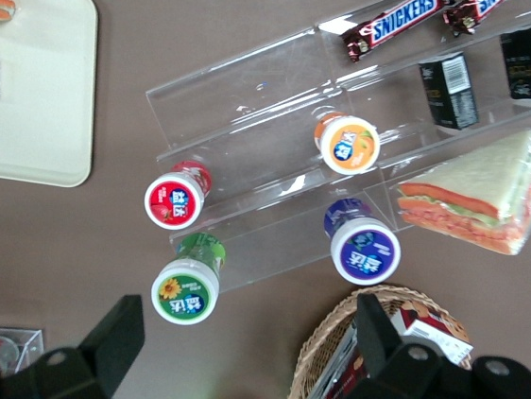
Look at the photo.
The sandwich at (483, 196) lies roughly 217 millimetres from the fingertips.
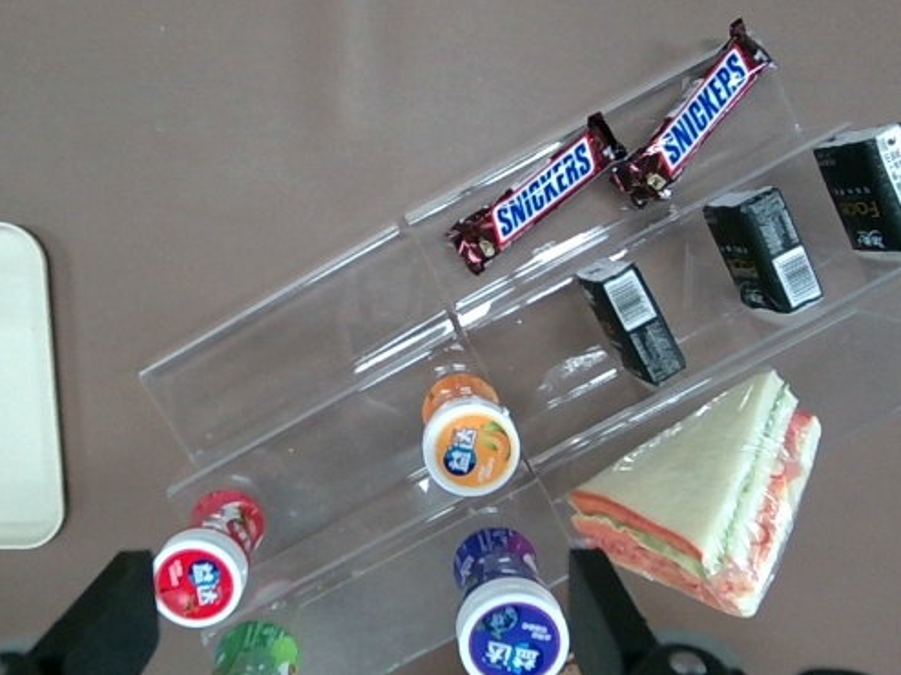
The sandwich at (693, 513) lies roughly 235 millimetres from the fingertips.
